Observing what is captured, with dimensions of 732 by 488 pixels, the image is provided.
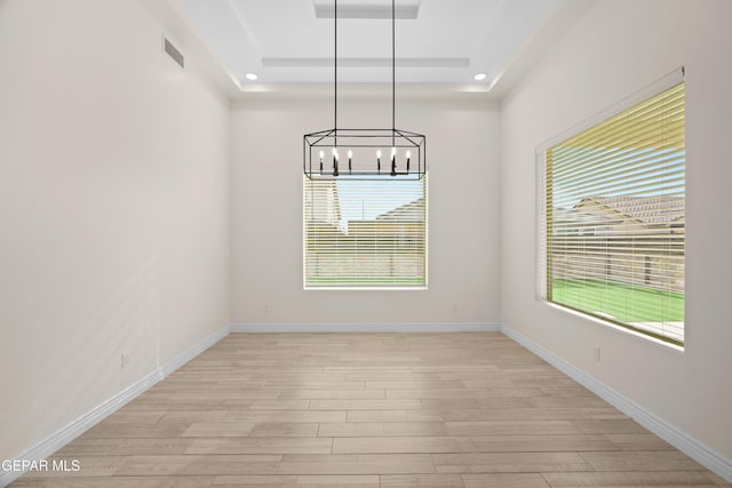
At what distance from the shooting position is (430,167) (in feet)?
17.1

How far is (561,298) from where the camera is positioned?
3830 millimetres

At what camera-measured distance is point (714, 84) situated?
6.75 feet

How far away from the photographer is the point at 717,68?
2.04 metres

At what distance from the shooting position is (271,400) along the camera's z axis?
2.98 m

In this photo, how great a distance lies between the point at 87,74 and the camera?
254cm

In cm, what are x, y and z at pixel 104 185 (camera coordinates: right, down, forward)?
(-185, -41, 270)

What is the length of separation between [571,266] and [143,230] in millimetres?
3853

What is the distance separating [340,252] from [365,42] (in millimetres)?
2609

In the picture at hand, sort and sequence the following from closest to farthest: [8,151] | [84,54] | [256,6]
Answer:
[8,151] → [84,54] → [256,6]

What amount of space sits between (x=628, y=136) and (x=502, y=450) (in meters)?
2.39

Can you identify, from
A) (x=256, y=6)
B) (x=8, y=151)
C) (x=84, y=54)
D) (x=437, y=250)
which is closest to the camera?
(x=8, y=151)

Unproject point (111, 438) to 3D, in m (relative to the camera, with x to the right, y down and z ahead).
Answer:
(-1.61, 1.23, 2.42)

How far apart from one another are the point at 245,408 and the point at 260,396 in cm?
24

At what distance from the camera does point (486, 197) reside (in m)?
5.22

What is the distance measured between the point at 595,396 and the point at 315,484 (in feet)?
7.77

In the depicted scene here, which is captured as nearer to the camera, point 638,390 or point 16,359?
point 16,359

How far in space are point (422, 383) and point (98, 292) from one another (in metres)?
2.60

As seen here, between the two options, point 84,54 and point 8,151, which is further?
point 84,54

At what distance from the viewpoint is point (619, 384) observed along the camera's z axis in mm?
2820

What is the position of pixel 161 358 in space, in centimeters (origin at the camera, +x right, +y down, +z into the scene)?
(-185, 104, 345)

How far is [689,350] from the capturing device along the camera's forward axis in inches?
86.7

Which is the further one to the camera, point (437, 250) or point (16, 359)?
point (437, 250)
